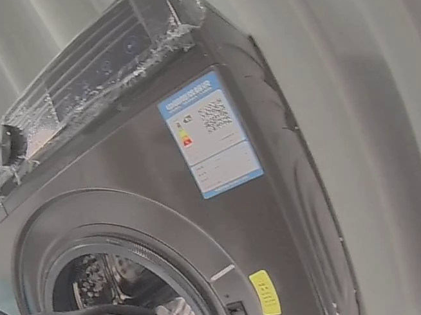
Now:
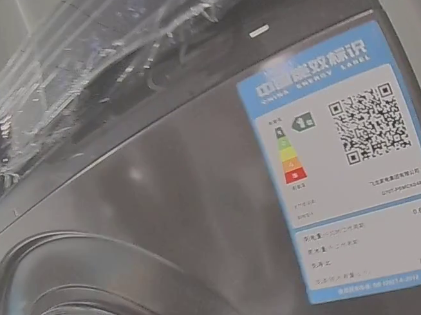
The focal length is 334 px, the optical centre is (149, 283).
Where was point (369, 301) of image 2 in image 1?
[229, 192]
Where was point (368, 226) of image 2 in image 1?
[221, 159]
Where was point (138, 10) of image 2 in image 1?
[108, 70]
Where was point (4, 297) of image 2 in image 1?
[23, 249]
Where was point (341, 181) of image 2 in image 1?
[207, 141]
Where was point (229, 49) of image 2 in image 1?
[152, 88]
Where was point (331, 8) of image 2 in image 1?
[194, 67]
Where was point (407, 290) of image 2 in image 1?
[244, 184]
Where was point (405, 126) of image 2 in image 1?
[229, 114]
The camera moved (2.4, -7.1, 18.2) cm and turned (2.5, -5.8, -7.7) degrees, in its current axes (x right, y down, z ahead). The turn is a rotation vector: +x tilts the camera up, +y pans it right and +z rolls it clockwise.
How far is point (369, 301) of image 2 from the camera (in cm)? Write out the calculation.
Match in image 1: (229, 192)
Lens distortion: too large to triangulate
Depth ≈ 13.5 cm
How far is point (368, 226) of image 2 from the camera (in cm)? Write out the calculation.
Match in image 1: (221, 159)
Lens distortion: too large to triangulate
Depth ≈ 12.5 cm
